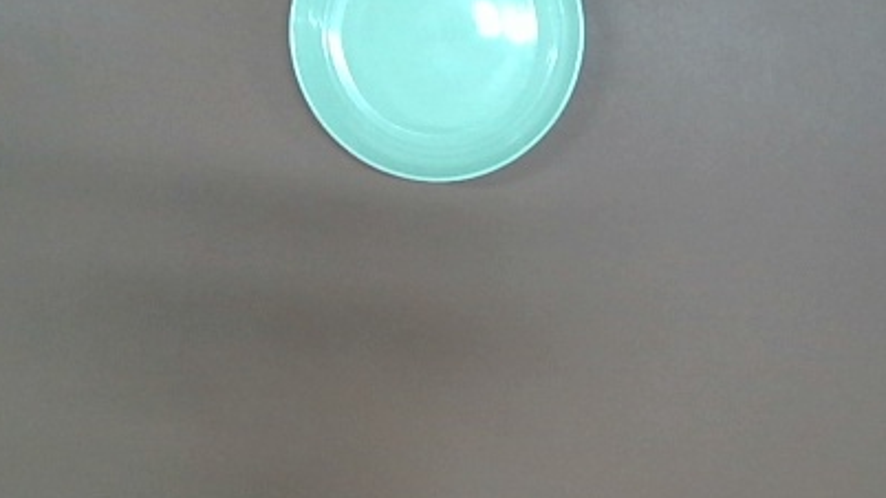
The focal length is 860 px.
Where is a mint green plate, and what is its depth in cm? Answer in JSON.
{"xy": [437, 3], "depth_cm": 59.2}
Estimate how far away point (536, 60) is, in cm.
59.3
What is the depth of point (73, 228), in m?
0.63
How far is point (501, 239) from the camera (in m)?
0.62
